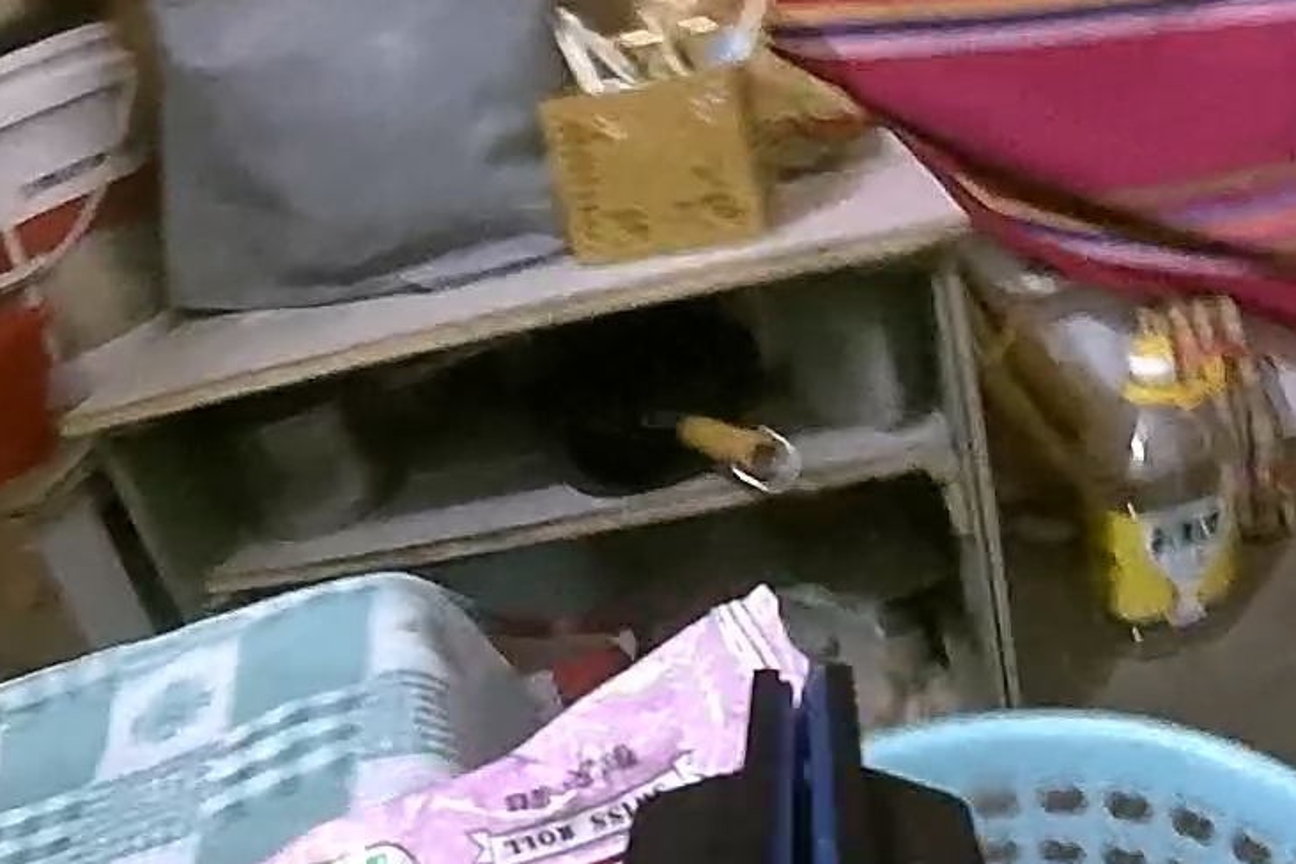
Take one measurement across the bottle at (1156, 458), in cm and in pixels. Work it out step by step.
True size ≈ 34.3 cm
Endpoints: (1139, 315), (1179, 638)
Size in the image = √((1179 − 1139)² + (638 − 315)²) = 325 px
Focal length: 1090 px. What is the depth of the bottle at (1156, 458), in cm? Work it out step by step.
Distance = focal length × true size / size in the image = 1090 × 34.3 / 325 = 115.0 cm
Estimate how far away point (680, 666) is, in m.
0.14
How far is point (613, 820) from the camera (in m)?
0.12
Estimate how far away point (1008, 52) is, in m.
1.06
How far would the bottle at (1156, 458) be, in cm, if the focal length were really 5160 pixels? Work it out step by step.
Distance = focal length × true size / size in the image = 5160 × 34.3 / 325 = 544.6 cm
